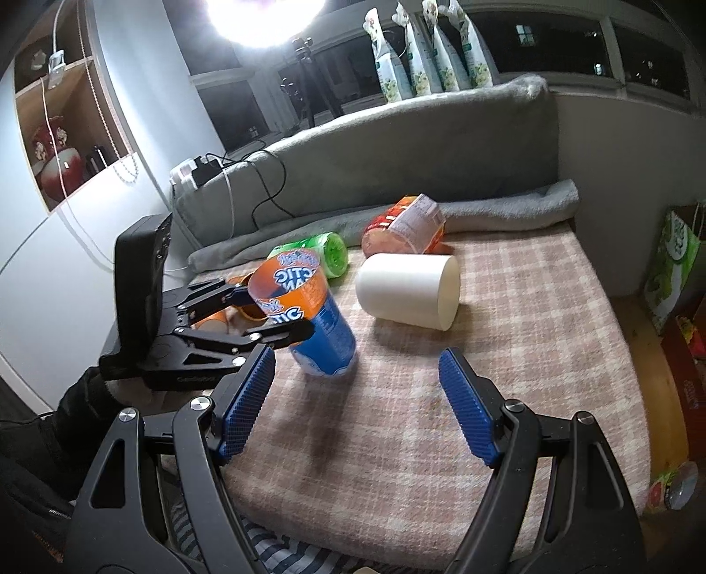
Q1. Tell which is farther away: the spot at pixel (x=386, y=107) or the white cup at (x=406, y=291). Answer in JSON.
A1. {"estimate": "spot at pixel (x=386, y=107)"}

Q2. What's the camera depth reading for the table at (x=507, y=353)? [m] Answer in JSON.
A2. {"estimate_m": 0.218}

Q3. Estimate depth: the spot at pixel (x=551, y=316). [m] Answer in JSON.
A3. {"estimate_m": 0.223}

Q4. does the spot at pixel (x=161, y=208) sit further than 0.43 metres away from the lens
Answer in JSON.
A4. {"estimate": true}

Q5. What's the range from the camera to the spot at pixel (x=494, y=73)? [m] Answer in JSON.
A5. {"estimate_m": 0.358}

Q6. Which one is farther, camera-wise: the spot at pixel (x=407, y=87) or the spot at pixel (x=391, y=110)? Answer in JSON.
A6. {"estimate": "spot at pixel (x=407, y=87)"}

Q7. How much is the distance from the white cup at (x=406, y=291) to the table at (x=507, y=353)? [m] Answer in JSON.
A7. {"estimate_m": 0.115}

